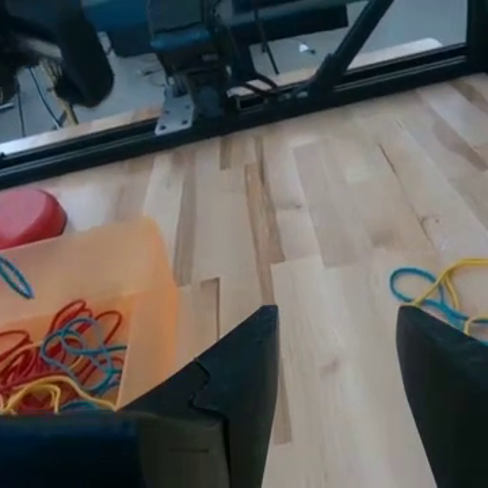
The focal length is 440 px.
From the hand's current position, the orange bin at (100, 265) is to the left.
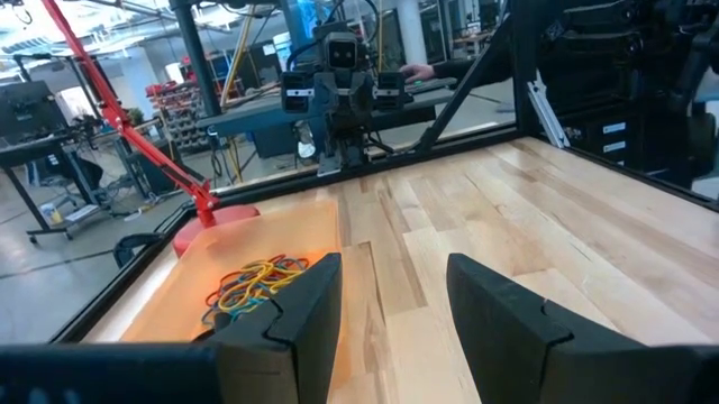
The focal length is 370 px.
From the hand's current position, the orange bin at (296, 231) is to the left.
